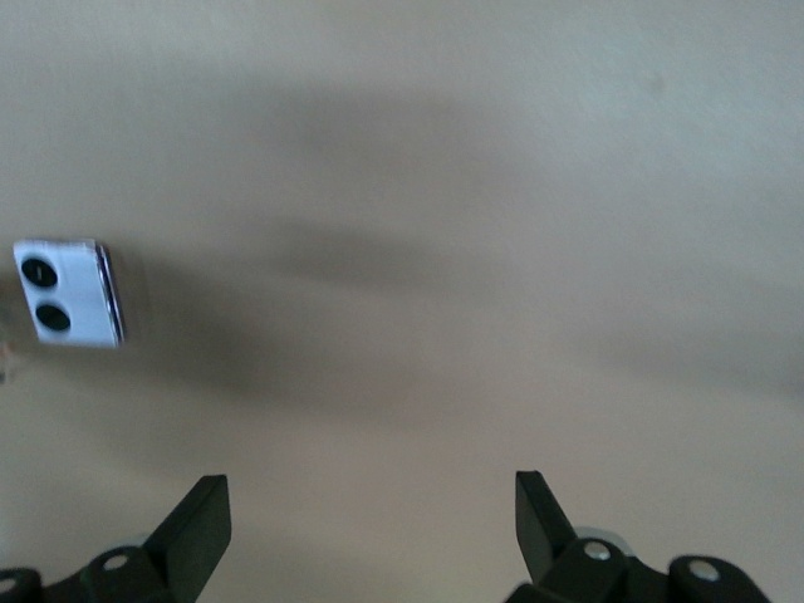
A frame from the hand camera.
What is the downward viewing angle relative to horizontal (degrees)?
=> 66
